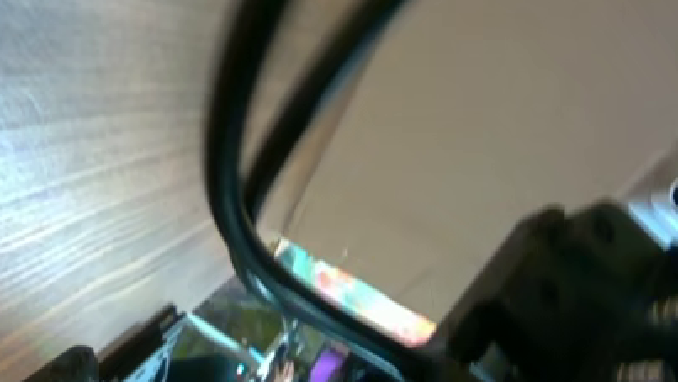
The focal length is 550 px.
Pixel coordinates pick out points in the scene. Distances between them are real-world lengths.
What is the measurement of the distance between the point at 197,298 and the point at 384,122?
0.390m

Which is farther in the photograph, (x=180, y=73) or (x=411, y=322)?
(x=411, y=322)

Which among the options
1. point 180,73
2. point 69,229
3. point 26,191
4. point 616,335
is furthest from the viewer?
point 180,73

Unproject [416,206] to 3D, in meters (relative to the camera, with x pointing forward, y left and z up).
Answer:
(0.877, -0.117, -0.023)

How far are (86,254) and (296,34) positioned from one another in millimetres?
254

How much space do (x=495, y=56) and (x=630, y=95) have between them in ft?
0.573

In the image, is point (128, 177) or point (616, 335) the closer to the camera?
point (616, 335)

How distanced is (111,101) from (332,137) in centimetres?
61.3

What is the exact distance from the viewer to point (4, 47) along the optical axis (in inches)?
7.29

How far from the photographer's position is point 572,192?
81.6 cm

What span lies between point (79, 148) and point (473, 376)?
240mm

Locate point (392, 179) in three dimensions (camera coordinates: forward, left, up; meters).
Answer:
(0.871, -0.081, 0.019)

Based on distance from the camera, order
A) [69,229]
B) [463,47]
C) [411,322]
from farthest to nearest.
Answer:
[411,322]
[463,47]
[69,229]

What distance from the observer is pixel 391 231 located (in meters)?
0.901

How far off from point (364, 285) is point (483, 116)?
0.338 m

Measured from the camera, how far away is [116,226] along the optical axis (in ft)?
1.137

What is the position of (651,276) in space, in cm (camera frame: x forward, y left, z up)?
(15.5, -8.2, -2.3)

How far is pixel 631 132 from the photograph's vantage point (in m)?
0.771

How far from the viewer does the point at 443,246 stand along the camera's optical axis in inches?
35.06

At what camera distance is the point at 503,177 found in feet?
2.725

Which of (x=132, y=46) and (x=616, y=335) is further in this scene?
(x=132, y=46)

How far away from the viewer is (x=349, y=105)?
0.849 m

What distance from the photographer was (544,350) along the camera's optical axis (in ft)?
0.479
